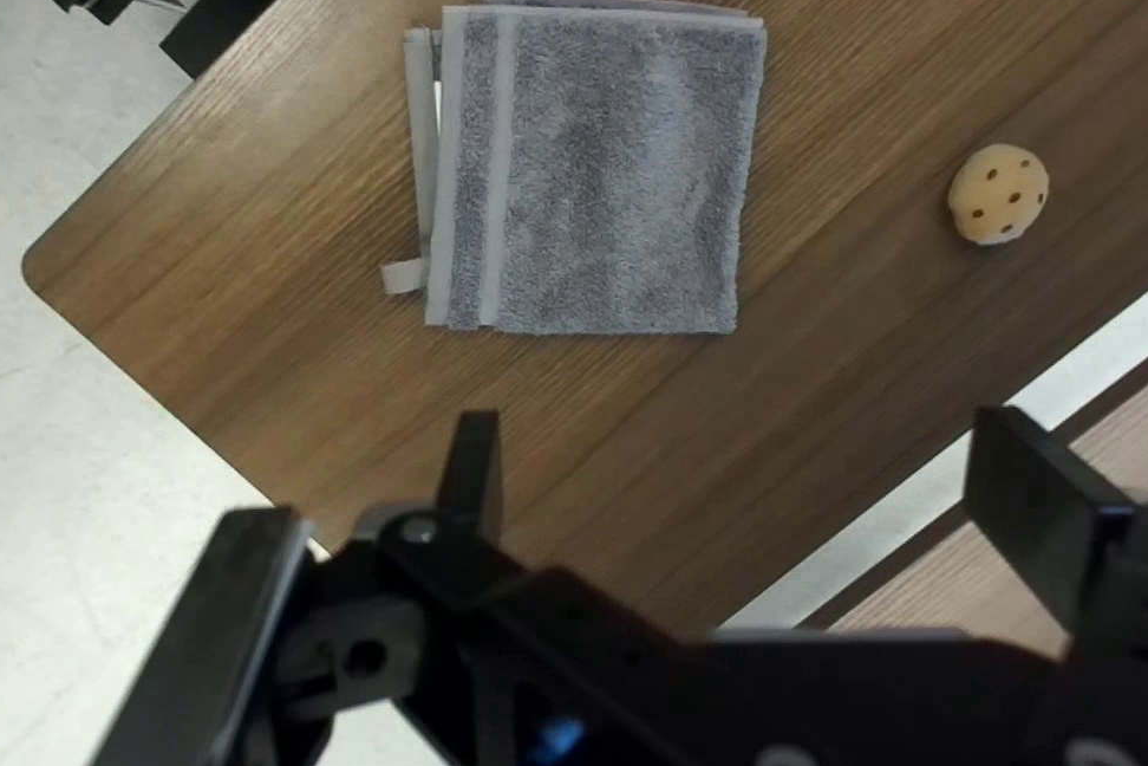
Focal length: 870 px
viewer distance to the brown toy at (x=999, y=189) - 46.1 cm
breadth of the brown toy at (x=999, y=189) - 4.7 cm
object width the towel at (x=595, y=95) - 16.2 cm
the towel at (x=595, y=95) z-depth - 44.4 cm
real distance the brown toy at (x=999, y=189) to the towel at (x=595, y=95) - 22.0 cm
